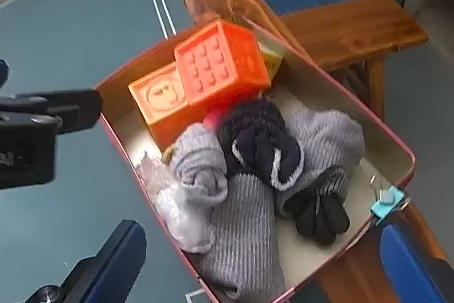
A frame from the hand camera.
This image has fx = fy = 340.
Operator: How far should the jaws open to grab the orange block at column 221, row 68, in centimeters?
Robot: 7.0 cm.
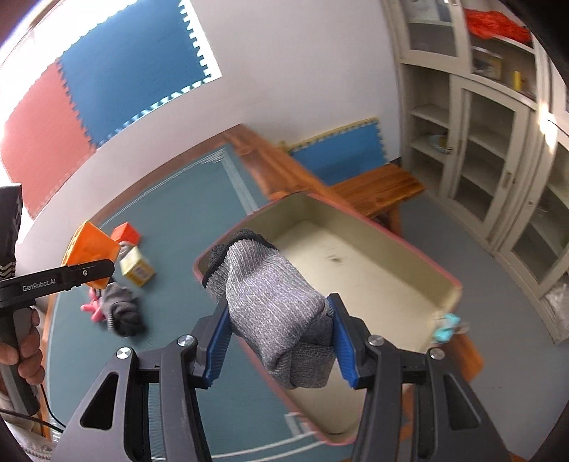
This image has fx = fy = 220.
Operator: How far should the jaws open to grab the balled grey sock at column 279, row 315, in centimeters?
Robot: 4.0 cm.
